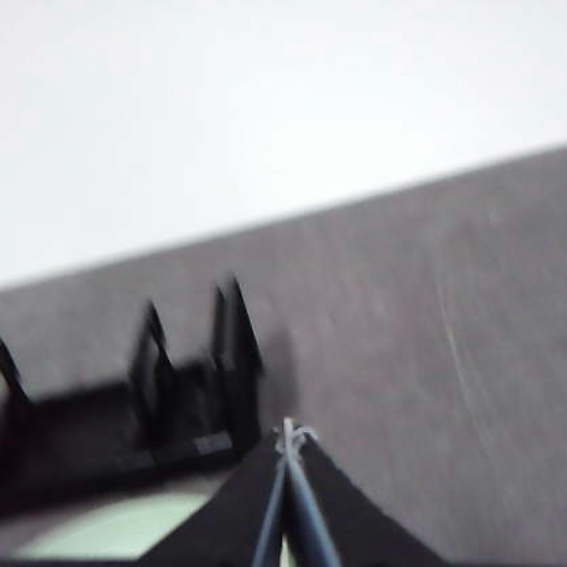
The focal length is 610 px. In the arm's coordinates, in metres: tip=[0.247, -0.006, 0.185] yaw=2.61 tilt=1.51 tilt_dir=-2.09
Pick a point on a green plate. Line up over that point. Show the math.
Green plate: pixel (138, 525)
Where the gripper would land: below the picture
Offset right in the picture ≈ -0.127 m
Offset up in the picture ≈ 0.170 m
Picture right, in the arm's axes = (cos(yaw), sin(yaw)) = (cos(2.61), sin(2.61)) = (-0.862, 0.507)
Picture up, in the arm's axes = (-sin(yaw), cos(yaw)) = (-0.507, -0.862)
Move = offset right × picture right + offset up × picture up = -0.127 × (-0.862, 0.507) + 0.170 × (-0.507, -0.862) = (0.023, -0.211) m
Goal = tip + move = (0.247, -0.006) + (0.023, -0.211) = (0.270, -0.217) m
Length of the move = √(0.023² + (-0.211)²) = 0.212 m
Lined up to begin with (within 0.02 m)? 0.212 ≥ 0.02, so no
